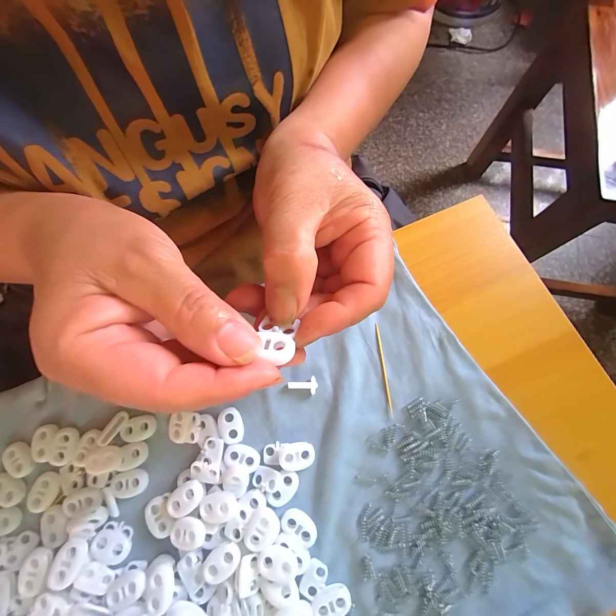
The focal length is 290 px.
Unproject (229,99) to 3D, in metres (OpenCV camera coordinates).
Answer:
(-0.043, -0.115, 0.159)

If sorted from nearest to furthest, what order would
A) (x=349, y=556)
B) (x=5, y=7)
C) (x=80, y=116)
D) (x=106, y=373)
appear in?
(x=106, y=373), (x=5, y=7), (x=80, y=116), (x=349, y=556)

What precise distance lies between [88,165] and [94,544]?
21.5cm

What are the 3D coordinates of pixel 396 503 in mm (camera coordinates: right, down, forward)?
(53, 117, 174)

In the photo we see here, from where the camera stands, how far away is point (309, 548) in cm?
16.8

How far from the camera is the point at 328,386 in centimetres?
19.3

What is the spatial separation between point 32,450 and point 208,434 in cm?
11.3

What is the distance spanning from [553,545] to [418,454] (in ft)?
0.283

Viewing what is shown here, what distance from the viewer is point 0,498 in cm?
17.7

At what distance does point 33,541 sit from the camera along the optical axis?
175 millimetres

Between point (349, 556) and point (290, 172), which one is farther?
point (349, 556)

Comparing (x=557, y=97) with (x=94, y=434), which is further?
(x=557, y=97)

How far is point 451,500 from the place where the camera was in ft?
0.566

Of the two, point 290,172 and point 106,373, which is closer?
point 106,373

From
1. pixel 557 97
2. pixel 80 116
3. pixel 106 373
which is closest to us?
pixel 106 373

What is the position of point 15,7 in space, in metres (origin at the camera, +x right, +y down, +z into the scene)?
(-0.120, -0.123, 0.118)

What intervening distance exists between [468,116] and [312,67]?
1.045 m

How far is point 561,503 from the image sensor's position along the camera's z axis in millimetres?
169

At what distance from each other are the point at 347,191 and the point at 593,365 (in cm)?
20.2

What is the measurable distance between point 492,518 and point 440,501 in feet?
0.095

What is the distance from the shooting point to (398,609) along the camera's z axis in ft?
0.524

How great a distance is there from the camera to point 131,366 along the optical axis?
0.098 metres

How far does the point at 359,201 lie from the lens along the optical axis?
13.6cm
